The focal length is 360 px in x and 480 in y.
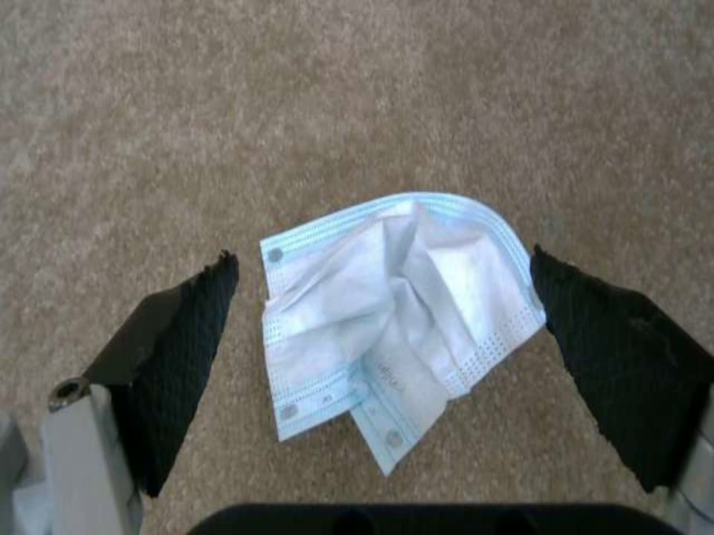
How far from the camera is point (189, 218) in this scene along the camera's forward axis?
204 mm

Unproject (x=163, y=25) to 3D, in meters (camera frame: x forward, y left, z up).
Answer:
(0.247, 0.133, 0.123)

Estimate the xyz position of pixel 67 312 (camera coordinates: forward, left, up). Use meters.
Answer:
(0.187, 0.152, -0.019)

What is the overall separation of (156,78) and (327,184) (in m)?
0.128

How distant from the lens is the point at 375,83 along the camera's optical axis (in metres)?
0.231

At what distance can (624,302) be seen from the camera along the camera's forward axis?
0.289 ft

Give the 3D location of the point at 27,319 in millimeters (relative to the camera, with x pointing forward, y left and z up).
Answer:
(186, 171, -21)

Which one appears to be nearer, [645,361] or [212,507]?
[645,361]

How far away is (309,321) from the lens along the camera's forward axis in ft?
0.529

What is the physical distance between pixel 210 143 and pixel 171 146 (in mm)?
24

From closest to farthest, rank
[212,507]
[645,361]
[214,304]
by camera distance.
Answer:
[645,361] → [214,304] → [212,507]

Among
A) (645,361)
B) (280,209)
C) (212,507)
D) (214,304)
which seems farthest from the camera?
(280,209)

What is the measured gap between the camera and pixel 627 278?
0.190 meters

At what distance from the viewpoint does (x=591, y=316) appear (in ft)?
0.305

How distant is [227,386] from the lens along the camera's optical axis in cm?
17.6

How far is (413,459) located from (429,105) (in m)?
0.154

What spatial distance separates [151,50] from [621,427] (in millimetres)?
288

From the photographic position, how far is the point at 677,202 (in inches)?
8.02

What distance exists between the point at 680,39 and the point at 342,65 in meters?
0.224

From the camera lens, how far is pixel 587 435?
0.549ft

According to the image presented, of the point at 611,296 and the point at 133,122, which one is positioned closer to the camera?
the point at 611,296

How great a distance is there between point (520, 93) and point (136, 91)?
24.3cm
